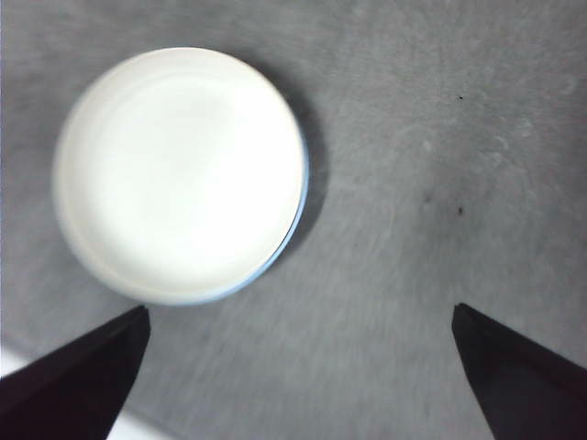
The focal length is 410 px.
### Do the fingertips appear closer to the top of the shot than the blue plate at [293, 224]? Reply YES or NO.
NO

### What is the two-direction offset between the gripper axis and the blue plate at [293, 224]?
left 0.6 centimeters; down 4.2 centimeters

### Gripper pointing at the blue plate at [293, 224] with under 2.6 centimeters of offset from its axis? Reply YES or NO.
NO

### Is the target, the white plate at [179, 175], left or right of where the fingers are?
left

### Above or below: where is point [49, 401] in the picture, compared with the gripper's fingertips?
below

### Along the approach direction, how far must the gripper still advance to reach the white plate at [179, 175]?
~23.4 centimeters

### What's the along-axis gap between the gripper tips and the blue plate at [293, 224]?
~17.8 centimeters

